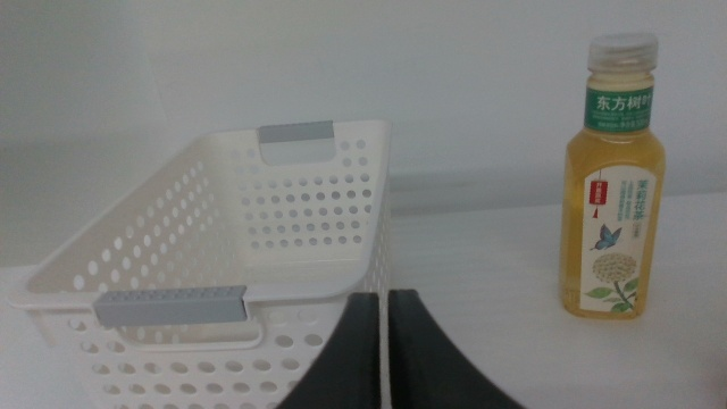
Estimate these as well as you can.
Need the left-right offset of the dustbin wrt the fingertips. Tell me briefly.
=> Roughly 13.4 centimeters left for the dustbin.
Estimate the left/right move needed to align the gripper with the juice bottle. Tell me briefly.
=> Around 16.2 centimeters right.
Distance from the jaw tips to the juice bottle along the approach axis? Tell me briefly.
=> Estimated 22.0 centimeters.
